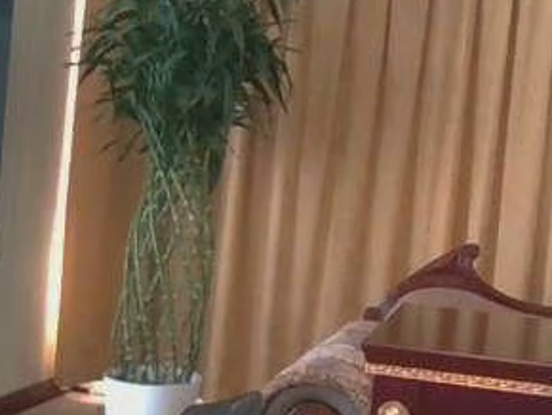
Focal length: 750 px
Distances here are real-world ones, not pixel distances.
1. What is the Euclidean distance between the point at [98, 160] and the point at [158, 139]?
about 0.92 m
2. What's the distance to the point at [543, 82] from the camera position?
about 2.97 m
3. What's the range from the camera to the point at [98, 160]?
about 3.44 m
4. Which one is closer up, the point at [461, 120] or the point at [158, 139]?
the point at [158, 139]
